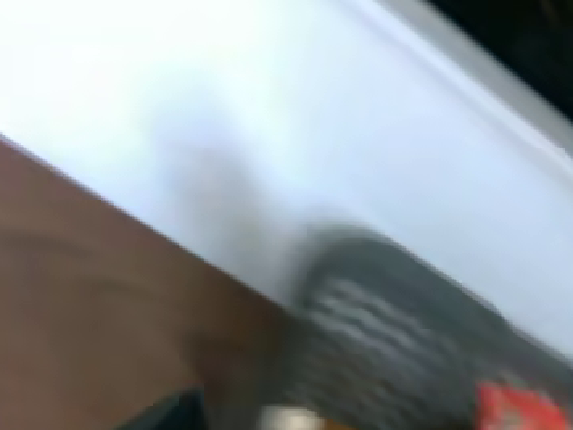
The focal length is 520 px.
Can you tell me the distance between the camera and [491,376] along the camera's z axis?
43.3cm

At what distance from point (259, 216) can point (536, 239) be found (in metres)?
0.285

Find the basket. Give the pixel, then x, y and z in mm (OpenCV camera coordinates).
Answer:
(383, 337), at (83, 103, 432)

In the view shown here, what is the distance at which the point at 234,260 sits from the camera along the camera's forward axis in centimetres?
62.9

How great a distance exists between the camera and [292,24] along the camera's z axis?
1.381 ft

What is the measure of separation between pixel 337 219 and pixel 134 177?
0.735 feet

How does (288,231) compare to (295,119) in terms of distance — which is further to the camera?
(288,231)

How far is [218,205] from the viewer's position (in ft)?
1.903

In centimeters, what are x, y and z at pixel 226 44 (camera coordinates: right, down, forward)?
(-4.8, -14.2, 45.3)

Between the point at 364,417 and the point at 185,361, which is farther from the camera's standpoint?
the point at 185,361

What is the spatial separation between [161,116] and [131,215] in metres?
0.154

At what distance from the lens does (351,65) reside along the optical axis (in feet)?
1.399

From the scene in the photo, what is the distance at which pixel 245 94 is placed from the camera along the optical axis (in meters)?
0.479

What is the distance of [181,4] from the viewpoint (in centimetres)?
44.2

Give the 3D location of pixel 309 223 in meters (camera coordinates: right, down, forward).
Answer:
(0.026, 0.009, 0.556)

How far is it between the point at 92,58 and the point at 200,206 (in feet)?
0.580

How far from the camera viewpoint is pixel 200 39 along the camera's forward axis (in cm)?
45.8

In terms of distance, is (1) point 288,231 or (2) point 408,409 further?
(1) point 288,231
